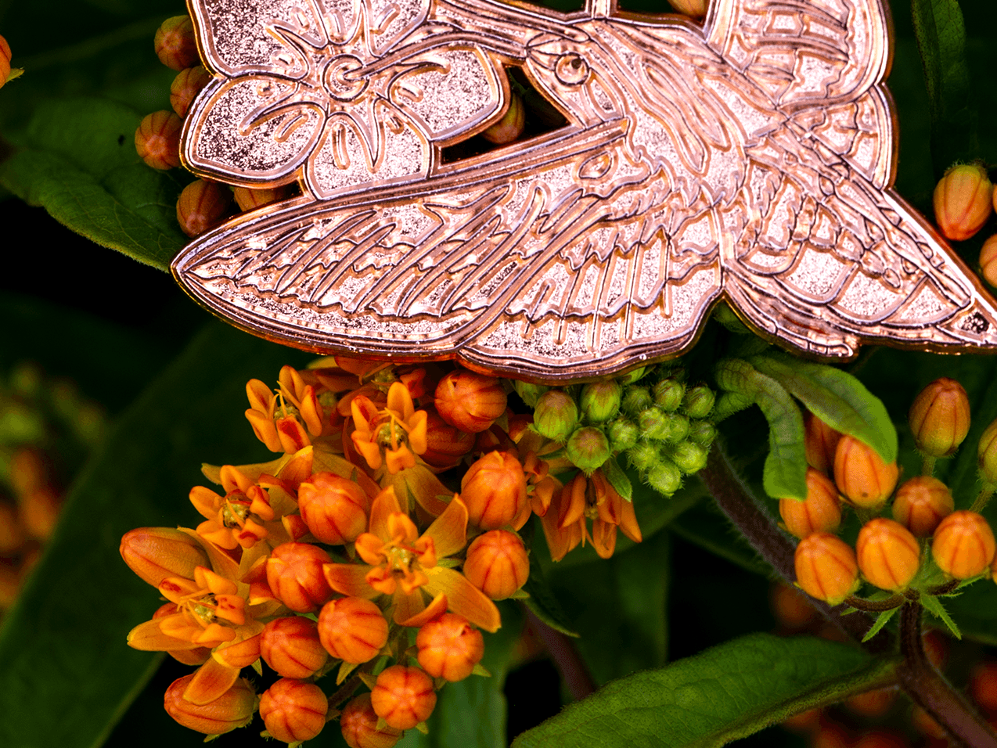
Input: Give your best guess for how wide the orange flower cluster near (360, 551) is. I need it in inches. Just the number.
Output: 1.1
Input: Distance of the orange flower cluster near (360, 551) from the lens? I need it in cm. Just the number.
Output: 13.5
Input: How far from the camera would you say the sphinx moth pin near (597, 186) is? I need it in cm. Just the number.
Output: 13.8
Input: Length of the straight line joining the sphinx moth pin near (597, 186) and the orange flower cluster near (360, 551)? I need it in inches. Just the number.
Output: 1.1
